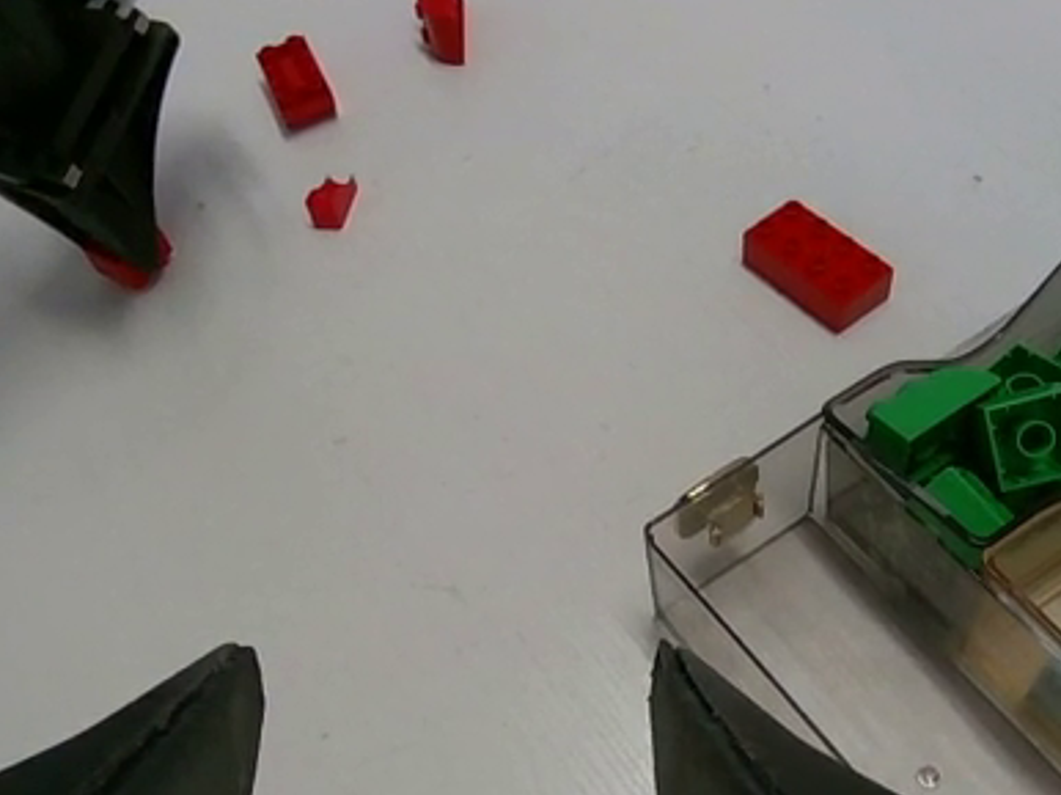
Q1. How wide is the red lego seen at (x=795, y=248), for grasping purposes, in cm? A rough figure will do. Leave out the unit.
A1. 4

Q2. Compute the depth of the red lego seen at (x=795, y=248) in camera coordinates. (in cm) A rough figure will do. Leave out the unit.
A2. 49

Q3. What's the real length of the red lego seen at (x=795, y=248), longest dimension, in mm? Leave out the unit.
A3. 66

